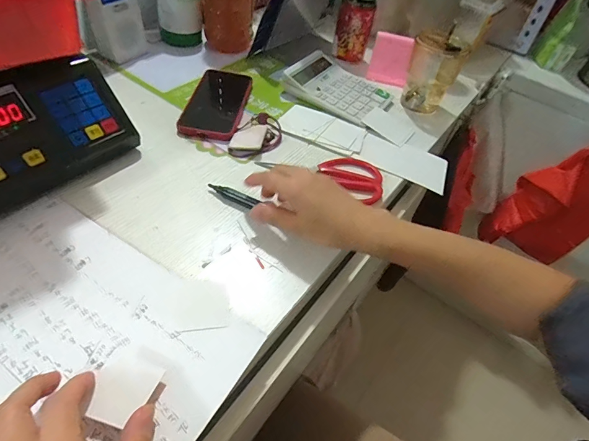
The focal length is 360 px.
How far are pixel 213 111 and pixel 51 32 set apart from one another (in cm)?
40.0

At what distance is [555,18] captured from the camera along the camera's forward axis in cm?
73.2

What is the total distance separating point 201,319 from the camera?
32.7cm

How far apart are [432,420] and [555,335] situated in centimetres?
92.6

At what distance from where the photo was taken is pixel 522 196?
34.19 inches

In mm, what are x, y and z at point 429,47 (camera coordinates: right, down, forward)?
(199, -255, 536)

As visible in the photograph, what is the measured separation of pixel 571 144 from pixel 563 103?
13.9cm

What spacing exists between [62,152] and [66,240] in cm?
10.3

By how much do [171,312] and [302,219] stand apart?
0.148 m

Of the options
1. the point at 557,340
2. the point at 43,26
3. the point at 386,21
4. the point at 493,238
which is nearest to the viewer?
the point at 557,340

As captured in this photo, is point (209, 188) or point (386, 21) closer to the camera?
point (209, 188)

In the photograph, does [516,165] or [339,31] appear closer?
[339,31]

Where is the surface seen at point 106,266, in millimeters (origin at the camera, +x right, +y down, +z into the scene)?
(-181, 44, 350)

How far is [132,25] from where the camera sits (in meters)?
0.580

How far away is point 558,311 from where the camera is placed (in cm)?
31.5

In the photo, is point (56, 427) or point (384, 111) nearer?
point (56, 427)

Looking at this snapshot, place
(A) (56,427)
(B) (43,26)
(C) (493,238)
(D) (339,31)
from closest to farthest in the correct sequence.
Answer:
(A) (56,427) → (B) (43,26) → (D) (339,31) → (C) (493,238)

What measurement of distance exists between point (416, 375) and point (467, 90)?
0.811 metres

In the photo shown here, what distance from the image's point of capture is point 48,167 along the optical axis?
389mm

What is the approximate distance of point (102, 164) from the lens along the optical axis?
1.413 feet

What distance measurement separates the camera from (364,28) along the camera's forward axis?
63.4 centimetres

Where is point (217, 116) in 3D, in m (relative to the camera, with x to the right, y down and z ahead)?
(-0.156, -0.212, 0.740)

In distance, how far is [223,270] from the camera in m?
0.365
